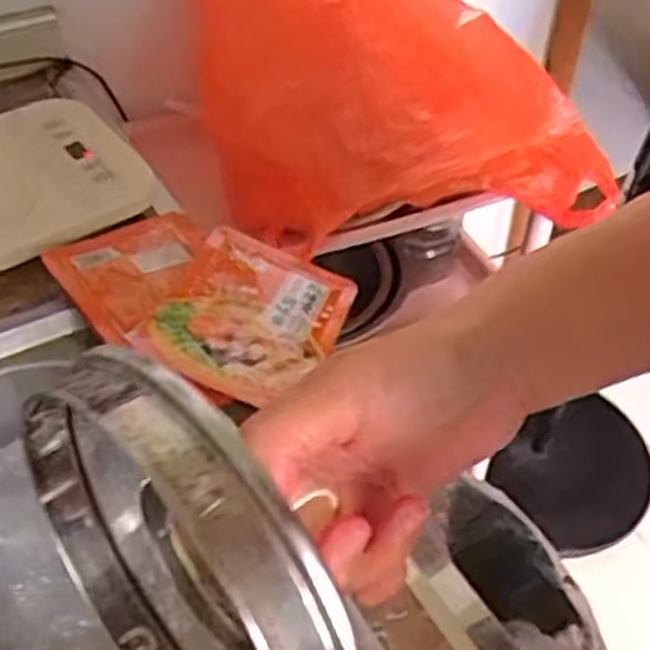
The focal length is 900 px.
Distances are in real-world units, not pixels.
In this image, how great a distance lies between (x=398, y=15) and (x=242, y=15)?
180mm

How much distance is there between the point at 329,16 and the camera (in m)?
0.892

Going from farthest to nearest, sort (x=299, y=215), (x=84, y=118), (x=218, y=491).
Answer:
(x=299, y=215) → (x=84, y=118) → (x=218, y=491)

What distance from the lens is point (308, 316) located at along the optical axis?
25.80 inches

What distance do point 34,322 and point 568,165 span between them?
0.548m

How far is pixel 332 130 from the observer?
85.7cm

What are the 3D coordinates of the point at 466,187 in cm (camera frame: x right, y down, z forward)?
(13.8, -13.3, 88.8)

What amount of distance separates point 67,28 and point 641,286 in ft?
2.334

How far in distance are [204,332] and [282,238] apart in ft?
0.895

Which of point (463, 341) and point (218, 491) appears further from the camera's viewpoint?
point (463, 341)

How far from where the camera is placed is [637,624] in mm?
1399

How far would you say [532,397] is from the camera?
32.2 centimetres

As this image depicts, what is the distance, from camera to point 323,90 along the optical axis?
854 mm

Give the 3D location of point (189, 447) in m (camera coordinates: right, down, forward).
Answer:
(-0.034, 0.031, 0.223)

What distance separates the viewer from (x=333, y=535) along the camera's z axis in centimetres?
29.3

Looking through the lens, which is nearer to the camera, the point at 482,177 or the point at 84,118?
the point at 84,118

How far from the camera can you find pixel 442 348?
11.29 inches

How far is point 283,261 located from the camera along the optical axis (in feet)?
2.315

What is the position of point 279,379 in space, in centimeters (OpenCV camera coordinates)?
(-3.0, 3.6, 59.2)

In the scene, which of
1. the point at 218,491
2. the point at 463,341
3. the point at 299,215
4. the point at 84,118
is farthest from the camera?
the point at 299,215

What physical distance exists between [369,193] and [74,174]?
284 millimetres

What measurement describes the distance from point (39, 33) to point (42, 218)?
0.894 feet
